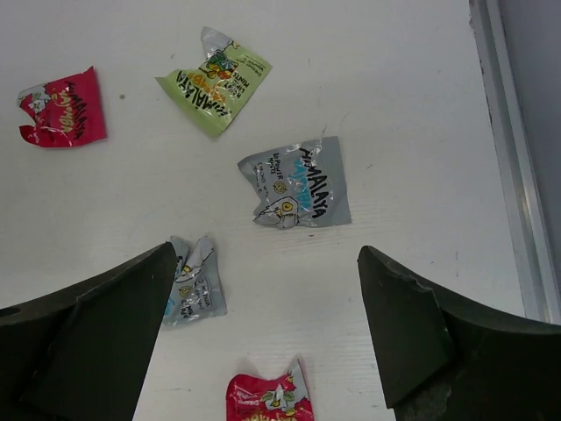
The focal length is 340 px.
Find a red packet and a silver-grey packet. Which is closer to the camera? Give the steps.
Red packet: at (63, 105), depth ≈ 39.4 cm
Silver-grey packet: at (296, 179), depth ≈ 35.0 cm
Comparison: 35.0 < 39.4
Closer to the camera: silver-grey packet
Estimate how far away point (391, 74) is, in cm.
35.6
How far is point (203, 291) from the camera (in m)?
0.344
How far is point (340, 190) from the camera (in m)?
0.348
